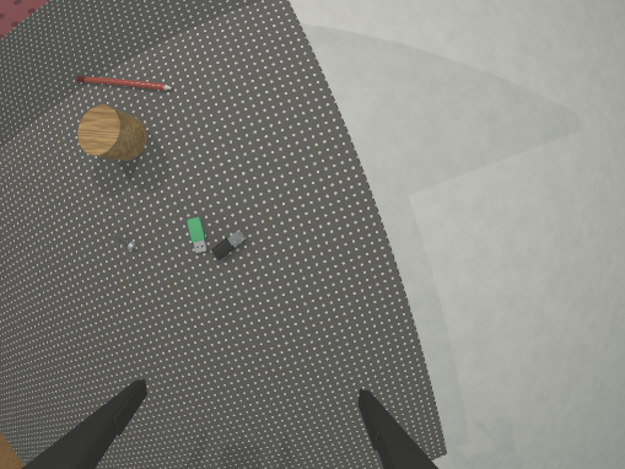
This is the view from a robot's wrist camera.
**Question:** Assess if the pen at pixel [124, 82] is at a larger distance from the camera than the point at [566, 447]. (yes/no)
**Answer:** No.

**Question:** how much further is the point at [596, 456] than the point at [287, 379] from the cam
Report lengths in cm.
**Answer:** About 83.0 centimeters.

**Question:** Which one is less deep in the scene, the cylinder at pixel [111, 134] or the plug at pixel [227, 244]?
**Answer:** The cylinder.

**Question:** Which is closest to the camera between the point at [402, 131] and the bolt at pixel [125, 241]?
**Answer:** The bolt at pixel [125, 241].

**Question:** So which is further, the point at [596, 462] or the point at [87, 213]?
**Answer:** The point at [596, 462].

